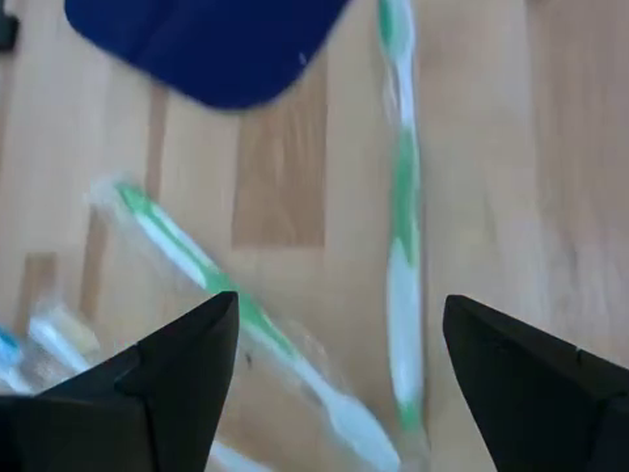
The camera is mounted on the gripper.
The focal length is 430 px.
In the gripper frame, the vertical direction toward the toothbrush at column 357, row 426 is down.
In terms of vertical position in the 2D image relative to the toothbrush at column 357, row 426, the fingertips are further up.
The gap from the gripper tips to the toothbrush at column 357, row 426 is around 3.2 in.
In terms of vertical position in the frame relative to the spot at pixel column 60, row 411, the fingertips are further up.
